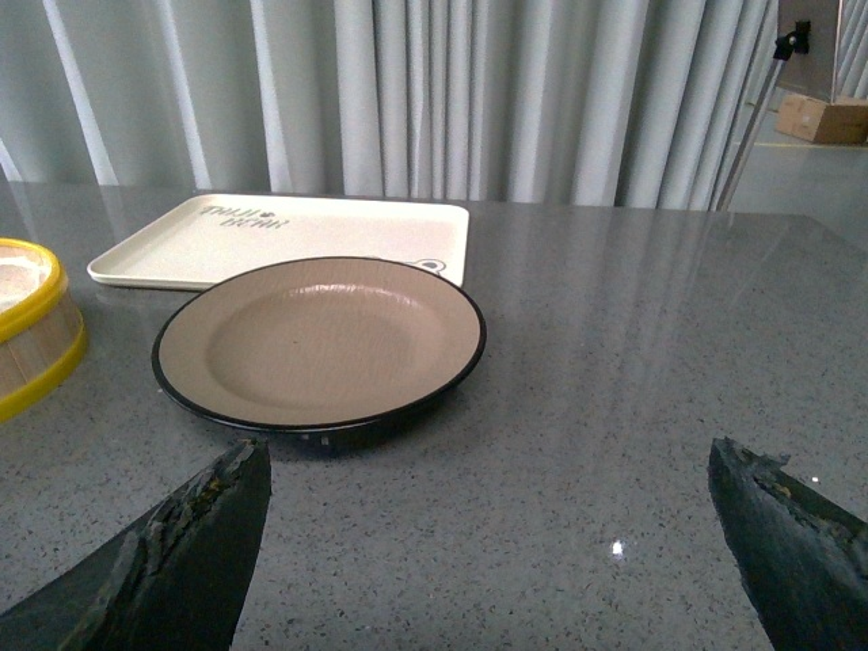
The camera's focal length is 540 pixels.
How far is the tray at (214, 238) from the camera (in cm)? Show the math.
Real span: about 38.7 cm
Opposite edges: (122, 242), (465, 242)
Apparent span = 465 - 122 = 343 px
Distance from the camera = focal length * real span / apparent span = 540 * 38.7 / 343 = 60.9 cm
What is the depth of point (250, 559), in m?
0.09
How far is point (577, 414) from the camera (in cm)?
37.4
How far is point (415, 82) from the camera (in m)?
0.70
